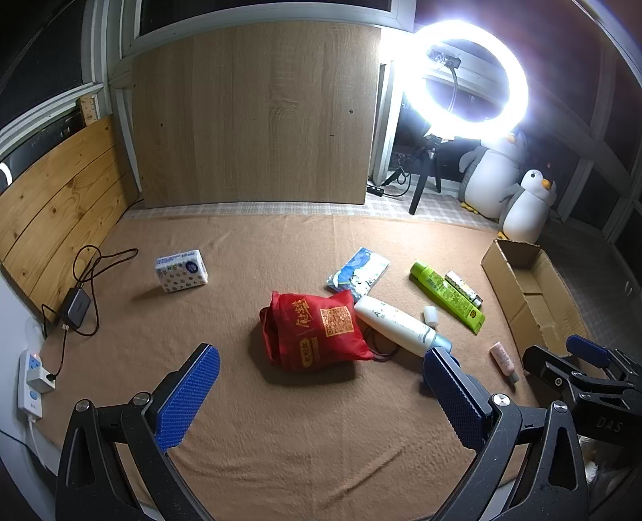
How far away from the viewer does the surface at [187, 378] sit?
approx. 7.7 cm
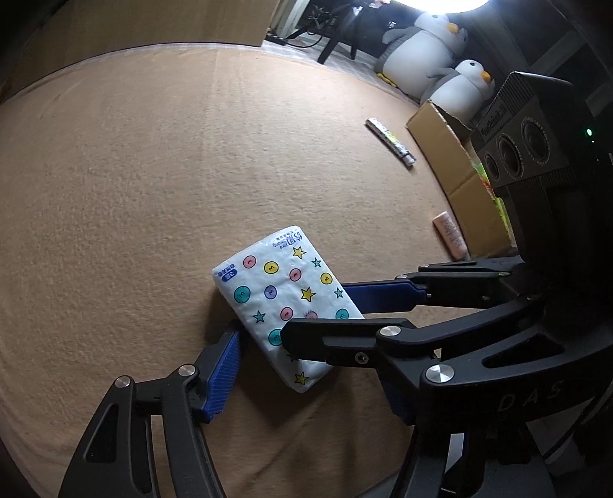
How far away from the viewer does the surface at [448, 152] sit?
approx. 26.7 cm
